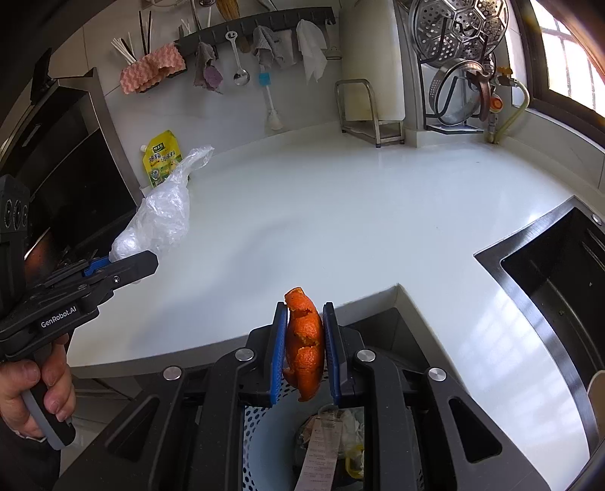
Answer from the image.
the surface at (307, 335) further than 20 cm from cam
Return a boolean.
false
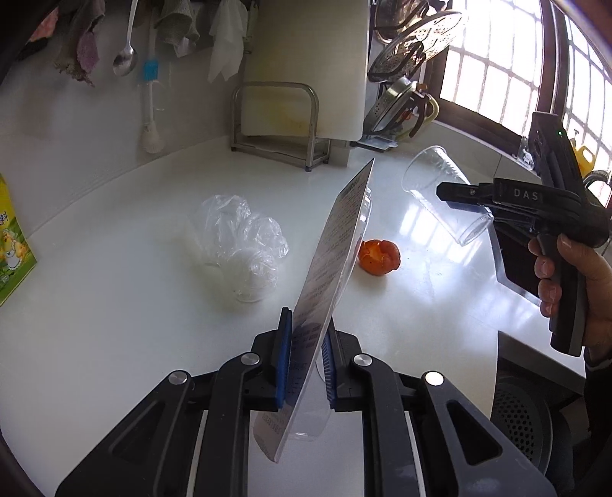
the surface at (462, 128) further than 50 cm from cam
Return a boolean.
true
